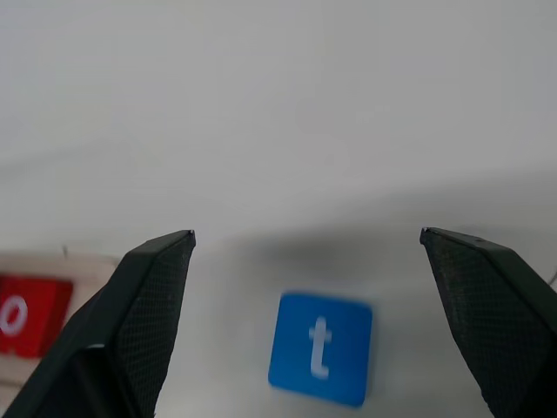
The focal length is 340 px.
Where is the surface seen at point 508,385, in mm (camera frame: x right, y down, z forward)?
(45, 34, 65)

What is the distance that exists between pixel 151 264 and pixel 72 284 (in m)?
0.10

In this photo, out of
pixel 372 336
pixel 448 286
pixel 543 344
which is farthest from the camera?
pixel 372 336

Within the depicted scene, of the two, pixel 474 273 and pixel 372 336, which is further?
pixel 372 336

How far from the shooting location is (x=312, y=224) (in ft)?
0.47

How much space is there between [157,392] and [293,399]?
62 millimetres

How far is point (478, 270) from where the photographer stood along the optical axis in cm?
7.6

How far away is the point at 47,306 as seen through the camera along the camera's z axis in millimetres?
135

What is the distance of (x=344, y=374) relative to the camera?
0.11m

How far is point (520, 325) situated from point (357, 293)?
0.07 m

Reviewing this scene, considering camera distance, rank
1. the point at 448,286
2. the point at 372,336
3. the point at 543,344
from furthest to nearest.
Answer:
the point at 372,336 > the point at 448,286 > the point at 543,344

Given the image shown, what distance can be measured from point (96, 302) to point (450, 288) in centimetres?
8.3

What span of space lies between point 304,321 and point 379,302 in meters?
0.03

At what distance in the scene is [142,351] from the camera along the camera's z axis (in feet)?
0.21

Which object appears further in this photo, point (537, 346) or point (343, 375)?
point (343, 375)

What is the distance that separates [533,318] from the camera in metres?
0.06

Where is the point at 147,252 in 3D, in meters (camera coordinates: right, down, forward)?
(-0.028, 0.010, 0.077)

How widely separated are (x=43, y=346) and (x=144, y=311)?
0.308 ft

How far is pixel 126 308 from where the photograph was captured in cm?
6.1

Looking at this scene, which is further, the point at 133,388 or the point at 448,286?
the point at 448,286

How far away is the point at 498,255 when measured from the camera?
7.4cm

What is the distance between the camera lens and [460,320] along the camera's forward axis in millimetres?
83

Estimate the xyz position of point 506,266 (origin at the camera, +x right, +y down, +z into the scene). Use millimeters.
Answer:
(48, 12, 70)
